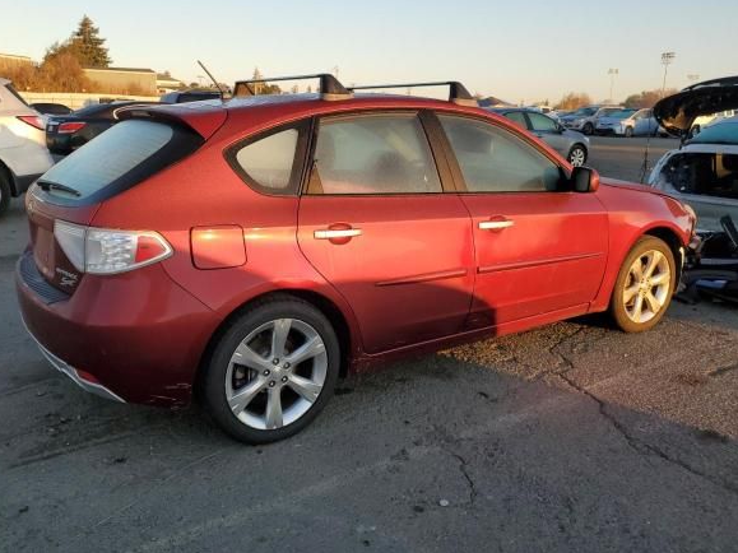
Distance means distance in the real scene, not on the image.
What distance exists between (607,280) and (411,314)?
167 centimetres

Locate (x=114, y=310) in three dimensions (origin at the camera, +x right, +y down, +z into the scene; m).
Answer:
(-1.05, 0.14, 2.70)

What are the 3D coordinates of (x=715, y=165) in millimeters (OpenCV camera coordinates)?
(3788, -1220, 7311)

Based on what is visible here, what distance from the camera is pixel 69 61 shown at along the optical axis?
51419 millimetres

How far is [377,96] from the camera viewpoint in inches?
141

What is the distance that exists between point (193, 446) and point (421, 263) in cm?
143

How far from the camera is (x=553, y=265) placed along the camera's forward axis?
4.01 meters

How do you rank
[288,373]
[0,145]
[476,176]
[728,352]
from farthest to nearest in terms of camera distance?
[0,145], [728,352], [476,176], [288,373]

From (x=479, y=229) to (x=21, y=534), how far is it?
8.34 ft

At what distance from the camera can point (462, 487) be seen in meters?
2.84

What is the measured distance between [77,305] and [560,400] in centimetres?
252

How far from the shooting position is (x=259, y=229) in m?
2.91

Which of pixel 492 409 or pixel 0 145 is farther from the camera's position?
pixel 0 145

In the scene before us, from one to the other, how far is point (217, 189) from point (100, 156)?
80cm

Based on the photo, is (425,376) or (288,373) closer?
(288,373)

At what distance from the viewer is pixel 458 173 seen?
3.64 metres

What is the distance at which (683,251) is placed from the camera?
4.91 metres

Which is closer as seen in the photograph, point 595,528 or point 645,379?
point 595,528

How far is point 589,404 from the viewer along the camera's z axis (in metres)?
3.64

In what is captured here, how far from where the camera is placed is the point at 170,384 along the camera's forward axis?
2.87 metres

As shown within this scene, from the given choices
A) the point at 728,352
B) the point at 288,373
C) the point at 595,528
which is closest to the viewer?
the point at 595,528

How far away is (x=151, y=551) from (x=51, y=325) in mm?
1104

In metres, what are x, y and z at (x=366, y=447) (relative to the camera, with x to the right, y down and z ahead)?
(-0.01, 0.81, 3.14)
